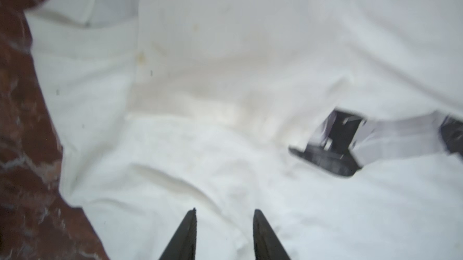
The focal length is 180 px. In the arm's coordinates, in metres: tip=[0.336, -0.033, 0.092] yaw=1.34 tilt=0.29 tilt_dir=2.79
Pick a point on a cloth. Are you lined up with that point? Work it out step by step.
Cloth: at (184, 85)
Spot straight below the gripper: (219, 160)
Error right in the image ≈ -0.032 m
Error up in the image ≈ 0.070 m
Image right, in the arm's axes = (cos(yaw), sin(yaw)) = (cos(1.34), sin(1.34)) = (0.229, 0.973)
Image up, in the arm's axes = (-sin(yaw), cos(yaw)) = (-0.973, 0.229)
Move = error right × image right + error up × image up = -0.032 × (0.229, 0.973) + 0.070 × (-0.973, 0.229) = (-0.075, -0.015) m
Target = tip + move = (0.336, -0.033) + (-0.075, -0.015) = (0.261, -0.048) m
Length of the move = √((-0.075)² + (-0.015)²) = 0.076 m
Lined up (within 0.02 m)? 0.076 ≥ 0.02, so no
